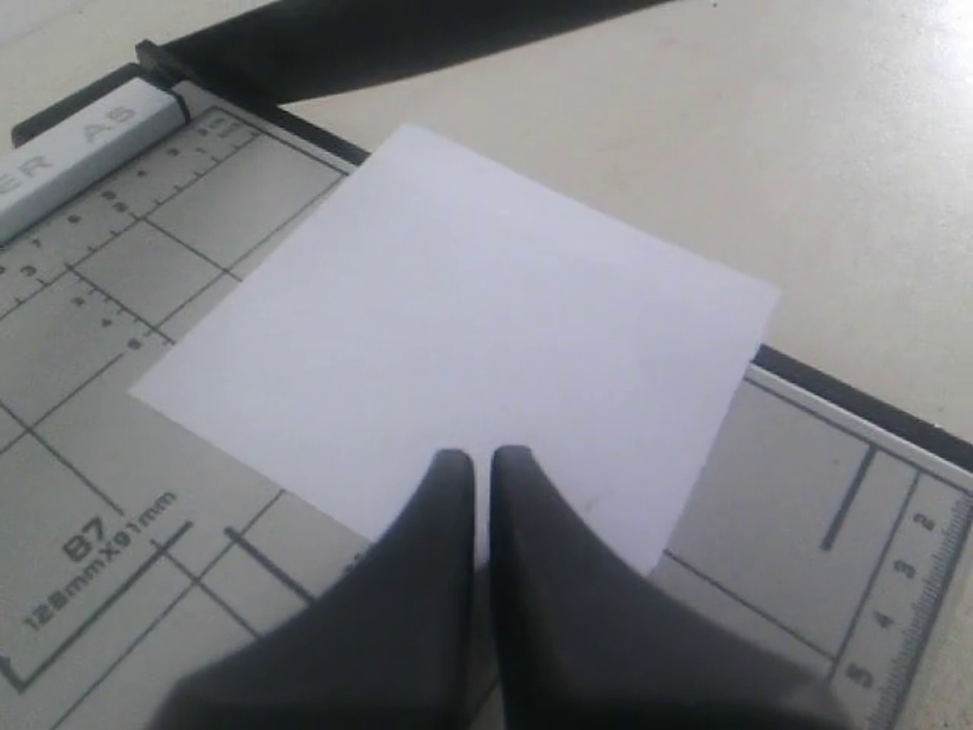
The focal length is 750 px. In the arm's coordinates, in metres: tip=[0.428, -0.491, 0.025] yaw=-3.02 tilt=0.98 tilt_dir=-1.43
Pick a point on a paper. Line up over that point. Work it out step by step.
Paper: pixel (456, 304)
Going straight down, the gripper lands at: (495, 565)
Offset right in the image ≈ -0.008 m
Offset up in the image ≈ 0.063 m
Image right, in the arm's axes = (cos(yaw), sin(yaw)) = (cos(-3.02), sin(-3.02)) = (-0.993, -0.121)
Image up, in the arm's axes = (-sin(yaw), cos(yaw)) = (0.121, -0.993)
Move = offset right * image right + offset up * image up = -0.008 * (-0.993, -0.121) + 0.063 * (0.121, -0.993) = (0.016, -0.062) m
New position = tip + move = (0.428, -0.491) + (0.016, -0.062) = (0.444, -0.553) m
Length of the move = sqrt(0.016^2 + (-0.062)^2) = 0.064 m
Lined up already (within 0.02 m)? 0.064 >= 0.02, so no
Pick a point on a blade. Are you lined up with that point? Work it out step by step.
Blade: pixel (380, 38)
Going straight down, the gripper lands at: (495, 565)
Offset right in the image ≈ -0.023 m
Offset up in the image ≈ 0.105 m
Image right, in the arm's axes = (cos(yaw), sin(yaw)) = (cos(-3.02), sin(-3.02)) = (-0.993, -0.121)
Image up, in the arm's axes = (-sin(yaw), cos(yaw)) = (0.121, -0.993)
Move = offset right * image right + offset up * image up = -0.023 * (-0.993, -0.121) + 0.105 * (0.121, -0.993) = (0.036, -0.101) m
New position = tip + move = (0.428, -0.491) + (0.036, -0.101) = (0.464, -0.592) m
Length of the move = sqrt(0.036^2 + (-0.101)^2) = 0.107 m
Lined up (within 0.02 m)? 0.107 >= 0.02, so no
